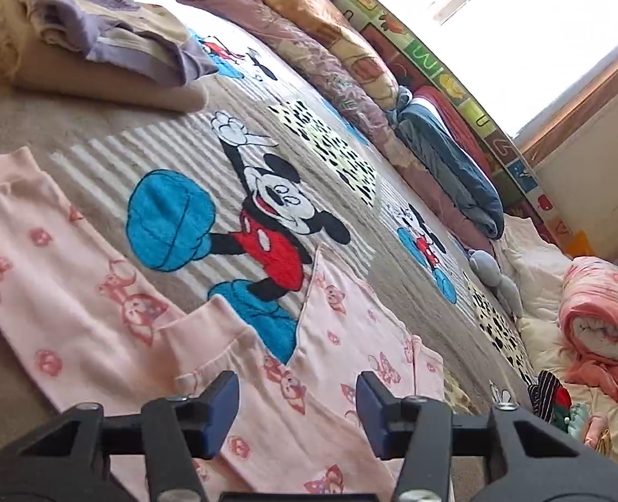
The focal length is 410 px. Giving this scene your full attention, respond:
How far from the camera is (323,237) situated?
482mm

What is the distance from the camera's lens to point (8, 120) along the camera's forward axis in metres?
0.234

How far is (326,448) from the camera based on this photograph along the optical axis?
0.256 metres

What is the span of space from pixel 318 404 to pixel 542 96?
6.460 ft

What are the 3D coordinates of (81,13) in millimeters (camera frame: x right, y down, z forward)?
(-183, -200, 253)

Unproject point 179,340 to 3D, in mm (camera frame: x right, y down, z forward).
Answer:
(-74, 51, 221)

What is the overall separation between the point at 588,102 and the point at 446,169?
0.957 metres

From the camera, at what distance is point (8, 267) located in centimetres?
17.0

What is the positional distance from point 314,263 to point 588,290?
0.960 m

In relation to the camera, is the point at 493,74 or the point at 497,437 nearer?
the point at 497,437

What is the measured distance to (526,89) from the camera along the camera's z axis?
1.645 m

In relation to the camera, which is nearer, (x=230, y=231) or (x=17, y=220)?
(x=17, y=220)

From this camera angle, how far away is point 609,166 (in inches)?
61.42

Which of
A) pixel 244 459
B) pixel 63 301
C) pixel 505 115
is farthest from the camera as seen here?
pixel 505 115

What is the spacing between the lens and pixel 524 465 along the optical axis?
5.9cm

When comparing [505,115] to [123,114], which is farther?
[505,115]

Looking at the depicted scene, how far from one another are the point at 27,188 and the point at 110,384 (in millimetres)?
136

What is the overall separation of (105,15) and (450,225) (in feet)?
3.942

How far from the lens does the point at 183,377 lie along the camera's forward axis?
21.0 centimetres

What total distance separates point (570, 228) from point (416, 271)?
1544mm

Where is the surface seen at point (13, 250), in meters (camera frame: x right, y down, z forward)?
(-0.161, -0.004, 0.181)

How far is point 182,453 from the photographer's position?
2.74 inches

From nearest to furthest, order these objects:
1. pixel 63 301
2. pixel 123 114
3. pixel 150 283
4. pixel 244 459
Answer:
pixel 63 301 → pixel 244 459 → pixel 150 283 → pixel 123 114
